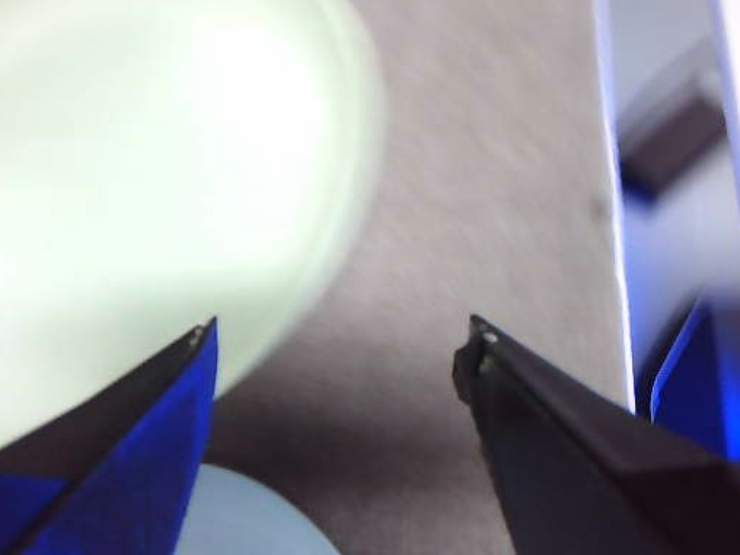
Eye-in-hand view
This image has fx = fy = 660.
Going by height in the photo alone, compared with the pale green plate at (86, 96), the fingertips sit lower.
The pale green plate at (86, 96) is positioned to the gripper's left.
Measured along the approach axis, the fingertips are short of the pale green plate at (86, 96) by 164 mm.
